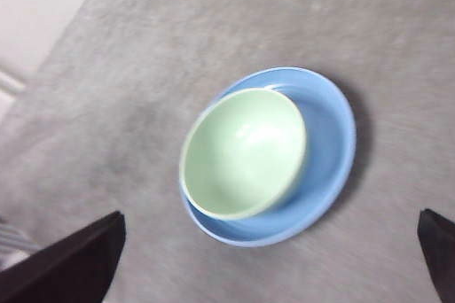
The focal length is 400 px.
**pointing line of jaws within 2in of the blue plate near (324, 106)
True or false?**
false

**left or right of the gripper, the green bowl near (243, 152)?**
left

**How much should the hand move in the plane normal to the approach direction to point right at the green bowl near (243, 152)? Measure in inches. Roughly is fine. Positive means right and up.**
[-1, -4]

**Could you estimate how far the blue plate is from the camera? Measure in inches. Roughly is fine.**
17

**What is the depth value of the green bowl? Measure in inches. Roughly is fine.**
17

